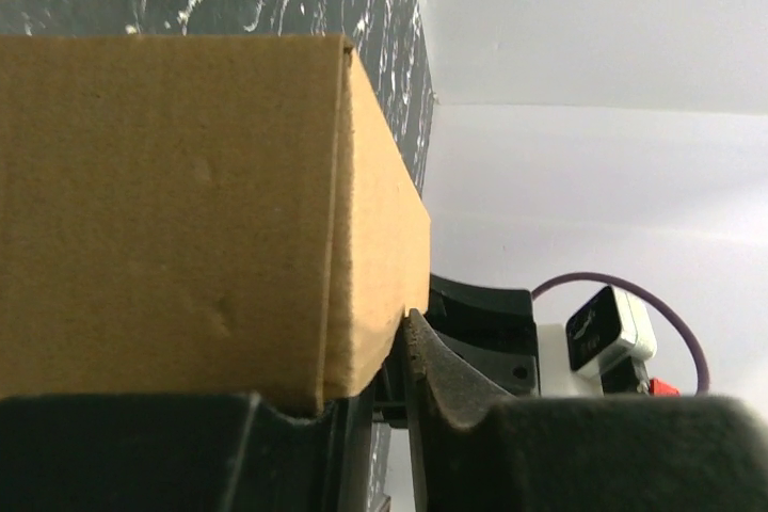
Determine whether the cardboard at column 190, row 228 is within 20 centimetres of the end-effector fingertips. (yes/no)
yes
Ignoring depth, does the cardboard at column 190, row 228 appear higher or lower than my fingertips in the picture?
higher
